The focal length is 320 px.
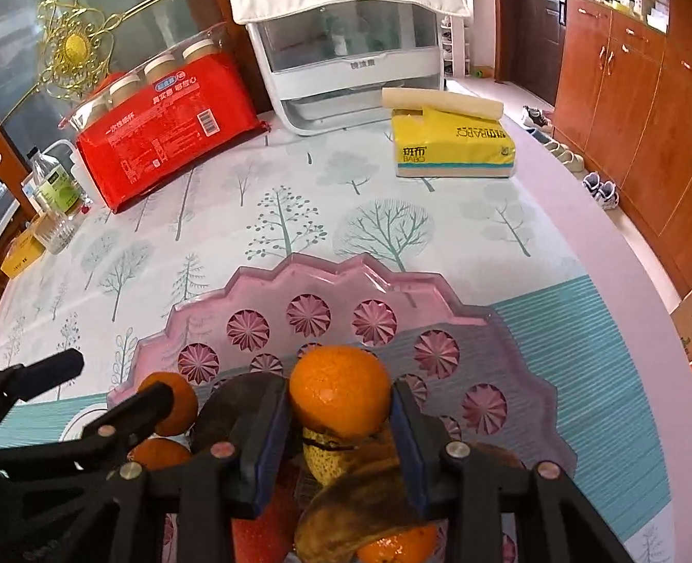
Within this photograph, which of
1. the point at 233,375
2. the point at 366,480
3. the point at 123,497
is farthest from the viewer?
the point at 233,375

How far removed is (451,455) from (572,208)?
13.28 inches

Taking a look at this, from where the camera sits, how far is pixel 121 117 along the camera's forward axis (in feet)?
1.12

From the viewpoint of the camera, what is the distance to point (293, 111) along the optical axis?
0.39m

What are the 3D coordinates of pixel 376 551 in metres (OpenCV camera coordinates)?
(0.016, 0.128, 0.109)

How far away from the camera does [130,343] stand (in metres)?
0.27

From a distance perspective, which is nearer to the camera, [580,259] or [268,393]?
[268,393]

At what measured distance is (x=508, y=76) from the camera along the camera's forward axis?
7.431ft

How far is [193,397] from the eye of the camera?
163mm

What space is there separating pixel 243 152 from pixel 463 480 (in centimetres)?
49.0

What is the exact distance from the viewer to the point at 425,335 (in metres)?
0.18

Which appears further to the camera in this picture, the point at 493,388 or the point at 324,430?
the point at 493,388

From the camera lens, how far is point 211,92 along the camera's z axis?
0.39 metres

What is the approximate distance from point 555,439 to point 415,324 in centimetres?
10.3

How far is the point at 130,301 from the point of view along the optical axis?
0.988 ft

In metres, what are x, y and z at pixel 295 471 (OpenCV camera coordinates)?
(-0.031, 0.117, 0.167)

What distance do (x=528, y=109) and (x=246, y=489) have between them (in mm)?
2447

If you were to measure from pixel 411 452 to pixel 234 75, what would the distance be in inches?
21.16

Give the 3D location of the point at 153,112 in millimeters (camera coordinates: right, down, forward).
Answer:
(-287, -263, 362)

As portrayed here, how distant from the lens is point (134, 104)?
0.34 meters

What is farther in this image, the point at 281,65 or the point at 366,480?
the point at 281,65

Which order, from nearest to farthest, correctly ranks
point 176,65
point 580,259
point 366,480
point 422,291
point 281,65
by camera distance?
1. point 366,480
2. point 422,291
3. point 580,259
4. point 281,65
5. point 176,65

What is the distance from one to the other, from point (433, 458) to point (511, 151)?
327mm
